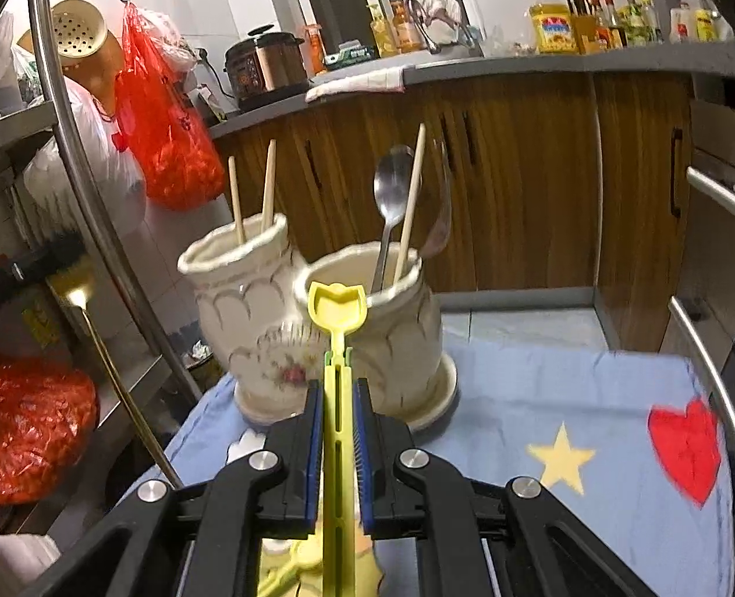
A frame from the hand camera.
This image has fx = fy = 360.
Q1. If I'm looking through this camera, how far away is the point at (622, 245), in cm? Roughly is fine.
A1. about 72cm

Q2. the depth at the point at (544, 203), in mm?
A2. about 912mm

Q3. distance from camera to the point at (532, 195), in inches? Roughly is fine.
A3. about 36in

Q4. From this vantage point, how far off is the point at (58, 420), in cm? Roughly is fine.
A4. about 31cm

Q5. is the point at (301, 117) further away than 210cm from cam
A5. no

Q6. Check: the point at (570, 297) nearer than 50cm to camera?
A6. no

